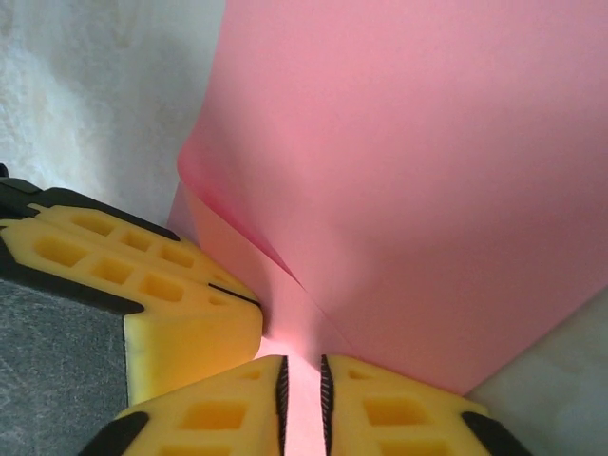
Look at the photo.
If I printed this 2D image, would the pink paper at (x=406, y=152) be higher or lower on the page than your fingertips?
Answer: higher
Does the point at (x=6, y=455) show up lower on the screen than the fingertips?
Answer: yes
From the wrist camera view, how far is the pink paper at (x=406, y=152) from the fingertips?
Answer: 5.8 cm
